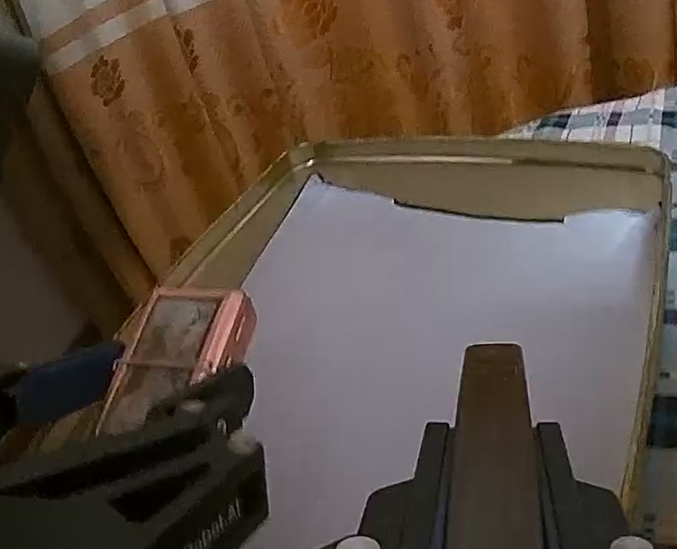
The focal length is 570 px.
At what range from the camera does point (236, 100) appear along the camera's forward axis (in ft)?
2.481

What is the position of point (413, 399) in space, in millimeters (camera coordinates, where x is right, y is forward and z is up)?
(28, 211, -47)

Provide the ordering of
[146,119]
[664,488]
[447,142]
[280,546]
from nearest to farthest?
1. [664,488]
2. [280,546]
3. [447,142]
4. [146,119]

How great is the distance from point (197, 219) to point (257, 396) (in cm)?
78.3

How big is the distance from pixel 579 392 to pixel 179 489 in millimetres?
141

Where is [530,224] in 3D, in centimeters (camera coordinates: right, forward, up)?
(9.2, 26.4, 2.4)

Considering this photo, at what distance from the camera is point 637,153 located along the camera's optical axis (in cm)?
21.3

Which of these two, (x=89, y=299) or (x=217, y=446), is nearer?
(x=217, y=446)

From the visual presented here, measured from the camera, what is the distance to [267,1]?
1.995ft

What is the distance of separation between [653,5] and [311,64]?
1.289 ft

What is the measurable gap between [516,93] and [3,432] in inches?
23.67

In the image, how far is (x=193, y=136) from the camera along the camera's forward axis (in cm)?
89.6

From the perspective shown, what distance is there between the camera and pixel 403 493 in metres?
0.094

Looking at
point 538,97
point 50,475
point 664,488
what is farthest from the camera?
point 538,97

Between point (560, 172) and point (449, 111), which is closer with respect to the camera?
point (560, 172)

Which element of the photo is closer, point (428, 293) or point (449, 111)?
point (428, 293)

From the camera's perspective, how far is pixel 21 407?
0.156 m

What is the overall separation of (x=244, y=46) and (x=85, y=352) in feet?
2.013

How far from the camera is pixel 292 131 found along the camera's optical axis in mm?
718

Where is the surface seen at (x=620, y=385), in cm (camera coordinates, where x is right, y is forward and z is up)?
(9.7, 17.8, -3.9)

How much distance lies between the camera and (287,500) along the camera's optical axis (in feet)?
0.641

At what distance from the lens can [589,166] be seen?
23.3cm

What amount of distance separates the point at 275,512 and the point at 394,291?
0.113 meters
